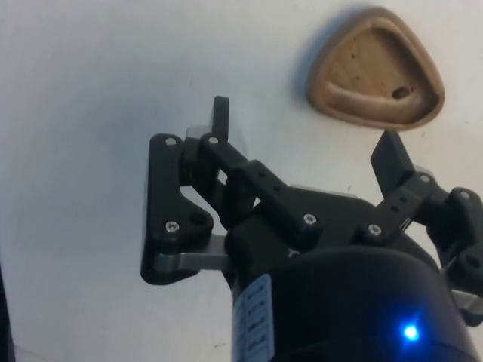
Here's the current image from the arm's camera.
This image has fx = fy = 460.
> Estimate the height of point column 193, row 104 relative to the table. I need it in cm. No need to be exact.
0 centimetres
